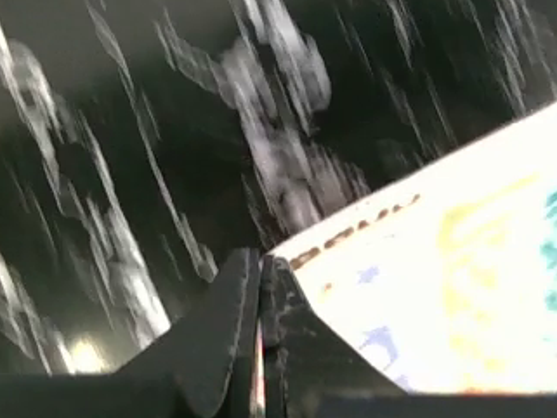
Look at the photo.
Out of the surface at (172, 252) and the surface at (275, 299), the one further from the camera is the surface at (172, 252).
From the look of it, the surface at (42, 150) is 13.9 inches from the camera.
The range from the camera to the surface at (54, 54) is 13.8 inches.
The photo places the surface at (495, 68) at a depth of 15.1 inches.
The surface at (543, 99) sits 15.2 inches from the camera.
